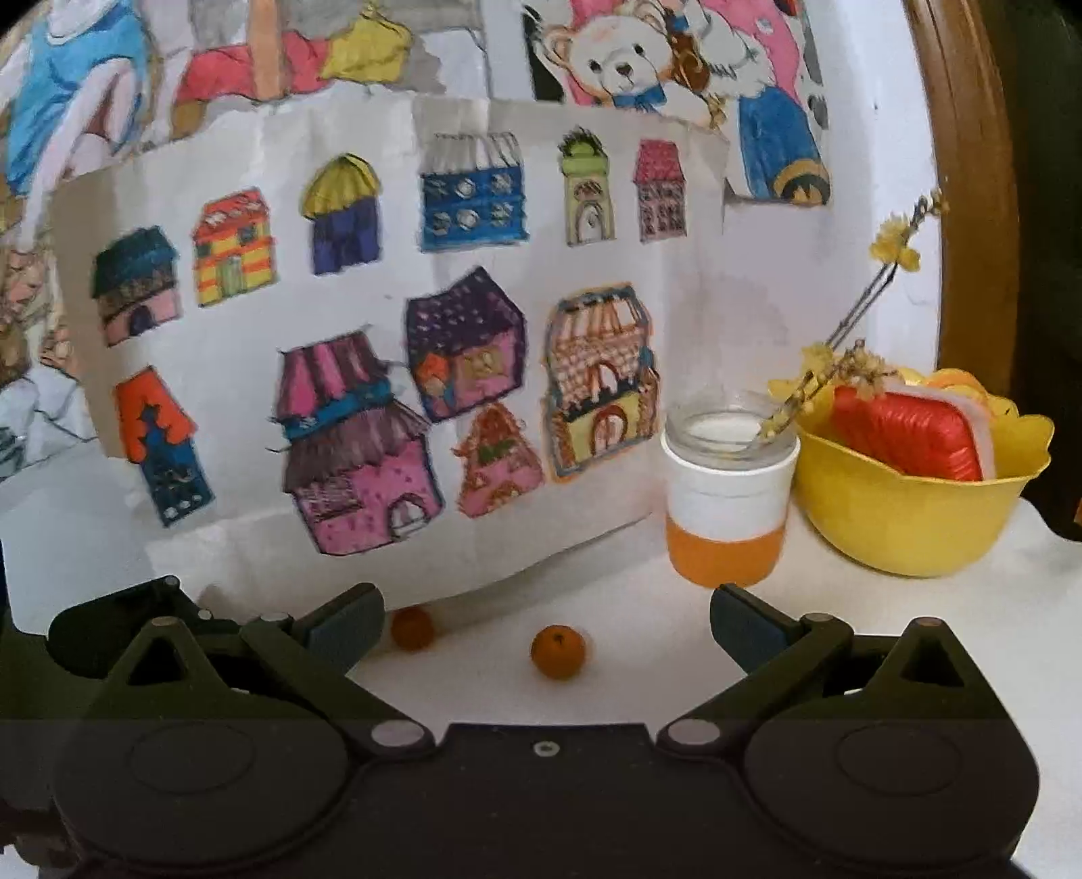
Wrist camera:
Input: Right or left: which direction should I push the yellow bowl at [911, 526] to close its gap with the photo's centre line?
Output: Left
Input: For someone looking through this camera's viewfinder, is the yellow bowl at [911, 526] on their right or left?
Output: Right
